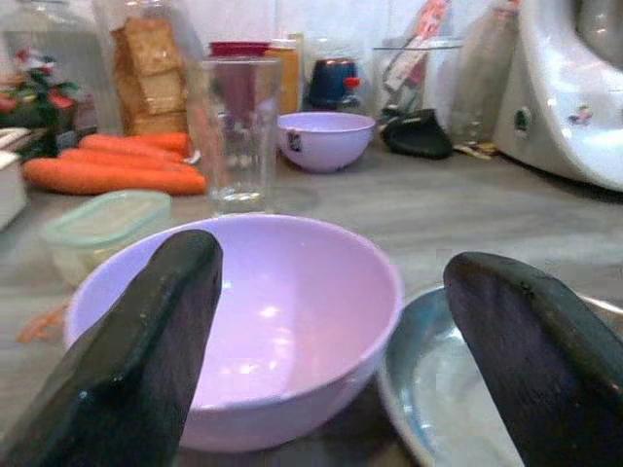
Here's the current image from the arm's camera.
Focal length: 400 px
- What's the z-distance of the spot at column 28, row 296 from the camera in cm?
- about 28 centimetres
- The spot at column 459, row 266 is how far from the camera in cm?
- about 10 centimetres
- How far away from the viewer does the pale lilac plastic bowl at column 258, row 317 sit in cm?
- about 23 centimetres
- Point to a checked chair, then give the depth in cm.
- I can't answer that: there isn't a checked chair in the photo.
